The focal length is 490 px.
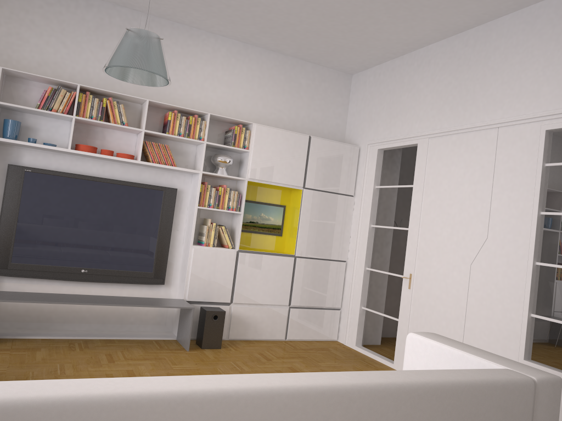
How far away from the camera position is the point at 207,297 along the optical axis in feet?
17.5

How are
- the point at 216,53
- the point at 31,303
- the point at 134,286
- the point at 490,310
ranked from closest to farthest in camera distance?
the point at 490,310, the point at 31,303, the point at 134,286, the point at 216,53

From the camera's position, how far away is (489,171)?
4.36 metres

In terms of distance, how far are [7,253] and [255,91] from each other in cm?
325

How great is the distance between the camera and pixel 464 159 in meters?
4.65

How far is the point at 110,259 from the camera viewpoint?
5.09m

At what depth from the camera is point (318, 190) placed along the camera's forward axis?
19.6 ft

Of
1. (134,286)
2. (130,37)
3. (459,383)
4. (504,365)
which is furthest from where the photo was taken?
(134,286)

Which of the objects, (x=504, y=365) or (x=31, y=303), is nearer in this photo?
(x=504, y=365)

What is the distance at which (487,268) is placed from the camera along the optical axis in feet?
13.9

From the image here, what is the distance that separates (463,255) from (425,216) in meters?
0.66

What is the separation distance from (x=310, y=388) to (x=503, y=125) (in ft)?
11.6

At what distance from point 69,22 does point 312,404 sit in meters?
4.90

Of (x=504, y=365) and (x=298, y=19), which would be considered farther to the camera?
(x=298, y=19)

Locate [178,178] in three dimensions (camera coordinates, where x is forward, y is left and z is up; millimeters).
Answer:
(5482, 1159, 247)

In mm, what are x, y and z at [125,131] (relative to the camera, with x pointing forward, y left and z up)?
(5213, 1661, 734)

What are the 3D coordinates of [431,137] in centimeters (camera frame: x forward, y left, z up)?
(508, -157, 65)

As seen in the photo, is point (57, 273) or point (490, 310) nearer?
point (490, 310)

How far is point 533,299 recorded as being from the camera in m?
3.87

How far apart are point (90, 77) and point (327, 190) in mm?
2974

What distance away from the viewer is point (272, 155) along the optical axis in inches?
223

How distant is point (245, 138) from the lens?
5.60m

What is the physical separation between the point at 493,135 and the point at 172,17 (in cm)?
360
